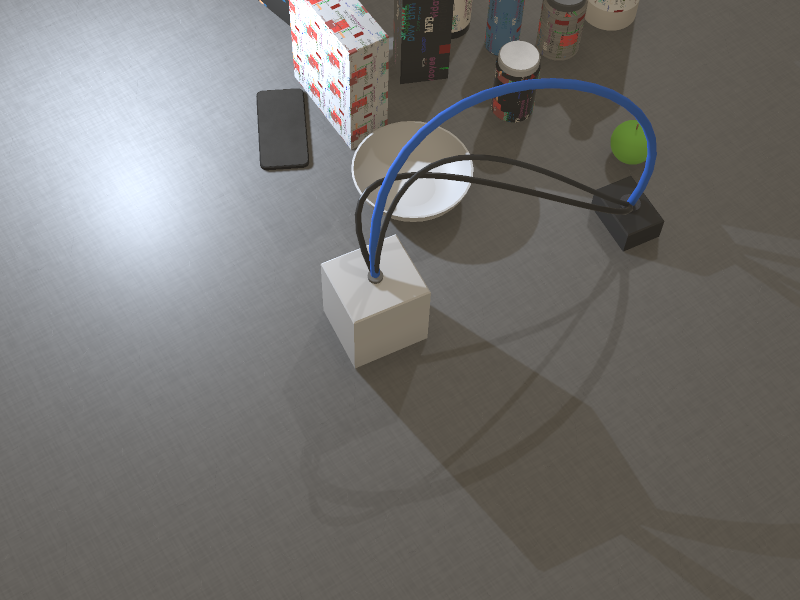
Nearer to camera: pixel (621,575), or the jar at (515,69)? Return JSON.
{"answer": "pixel (621,575)"}
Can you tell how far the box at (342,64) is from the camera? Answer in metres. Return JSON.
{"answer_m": 1.69}
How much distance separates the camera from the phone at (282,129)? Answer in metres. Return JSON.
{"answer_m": 1.83}
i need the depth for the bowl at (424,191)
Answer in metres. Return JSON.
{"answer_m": 1.78}
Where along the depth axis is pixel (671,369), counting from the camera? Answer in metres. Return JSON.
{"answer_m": 1.64}
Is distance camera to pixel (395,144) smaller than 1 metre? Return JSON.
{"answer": false}
